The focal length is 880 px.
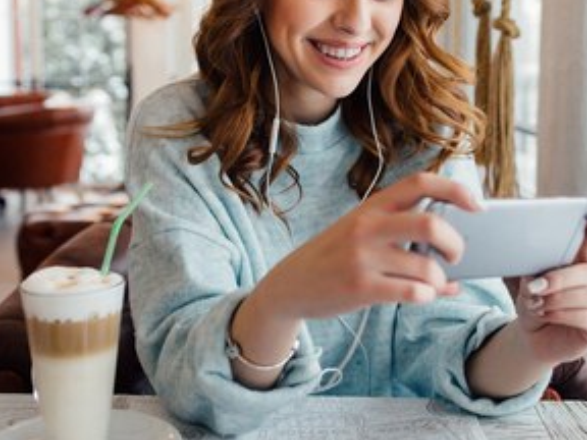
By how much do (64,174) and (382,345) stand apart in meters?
4.91

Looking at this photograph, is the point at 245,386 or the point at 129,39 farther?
the point at 129,39

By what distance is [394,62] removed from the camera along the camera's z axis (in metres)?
1.20

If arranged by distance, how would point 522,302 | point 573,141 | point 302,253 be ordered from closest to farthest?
point 302,253 < point 522,302 < point 573,141

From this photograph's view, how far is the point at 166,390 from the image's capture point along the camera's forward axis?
883 millimetres

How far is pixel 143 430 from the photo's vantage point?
0.84m

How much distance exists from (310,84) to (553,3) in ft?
1.99

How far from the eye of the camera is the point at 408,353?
1.17 m

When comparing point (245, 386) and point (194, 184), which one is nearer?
point (245, 386)

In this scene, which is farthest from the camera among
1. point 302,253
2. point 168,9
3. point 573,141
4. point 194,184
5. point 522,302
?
point 168,9

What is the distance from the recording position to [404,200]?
0.69m

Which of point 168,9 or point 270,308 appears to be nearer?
point 270,308

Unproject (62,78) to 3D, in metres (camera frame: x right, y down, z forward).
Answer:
(-2.03, -1.25, 7.62)

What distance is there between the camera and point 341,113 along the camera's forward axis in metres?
1.23

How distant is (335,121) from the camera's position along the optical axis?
121 centimetres

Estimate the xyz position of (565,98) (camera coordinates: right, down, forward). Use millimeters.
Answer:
(449, -200, 1435)

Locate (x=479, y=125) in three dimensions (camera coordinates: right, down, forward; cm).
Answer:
(27, -14, 127)

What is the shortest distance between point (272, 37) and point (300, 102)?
109 mm

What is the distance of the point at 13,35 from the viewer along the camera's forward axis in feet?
24.7

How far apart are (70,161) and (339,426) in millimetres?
5206

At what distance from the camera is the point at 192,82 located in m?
1.21

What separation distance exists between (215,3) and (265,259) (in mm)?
343

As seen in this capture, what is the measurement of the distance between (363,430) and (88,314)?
0.31m
